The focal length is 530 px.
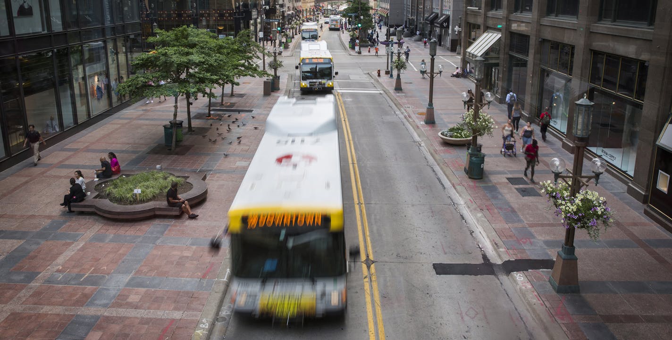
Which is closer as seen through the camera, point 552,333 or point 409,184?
point 552,333

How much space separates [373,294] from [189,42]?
726 inches

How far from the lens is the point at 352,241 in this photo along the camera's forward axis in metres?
15.6

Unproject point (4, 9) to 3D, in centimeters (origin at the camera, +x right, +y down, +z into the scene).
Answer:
(-1392, -677, 2222)

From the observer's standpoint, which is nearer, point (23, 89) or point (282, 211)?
point (282, 211)

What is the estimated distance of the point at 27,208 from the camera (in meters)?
17.9

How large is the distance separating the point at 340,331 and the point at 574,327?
16.6 feet

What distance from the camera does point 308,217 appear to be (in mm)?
10344

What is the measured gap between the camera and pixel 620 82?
21.3 meters

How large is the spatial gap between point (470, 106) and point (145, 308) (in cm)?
1684

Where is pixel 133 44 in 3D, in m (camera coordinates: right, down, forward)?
(-14.20, -8.82, 37.12)

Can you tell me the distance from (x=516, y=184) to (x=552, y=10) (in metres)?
13.9

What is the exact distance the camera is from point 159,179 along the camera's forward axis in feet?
62.2

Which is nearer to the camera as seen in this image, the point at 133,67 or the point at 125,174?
the point at 125,174

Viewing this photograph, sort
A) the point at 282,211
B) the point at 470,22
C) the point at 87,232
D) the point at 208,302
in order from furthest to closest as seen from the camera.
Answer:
1. the point at 470,22
2. the point at 87,232
3. the point at 208,302
4. the point at 282,211

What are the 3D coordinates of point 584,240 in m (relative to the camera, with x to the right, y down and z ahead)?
(7.41, 2.11, 15.74)

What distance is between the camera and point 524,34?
33.1m

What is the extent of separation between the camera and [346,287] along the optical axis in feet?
36.9

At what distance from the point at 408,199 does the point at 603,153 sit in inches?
391

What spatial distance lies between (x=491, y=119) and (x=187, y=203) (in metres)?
12.5

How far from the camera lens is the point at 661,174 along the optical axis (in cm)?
1725

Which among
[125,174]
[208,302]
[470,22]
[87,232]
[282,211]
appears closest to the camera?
[282,211]

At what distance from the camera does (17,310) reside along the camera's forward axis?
39.0 ft
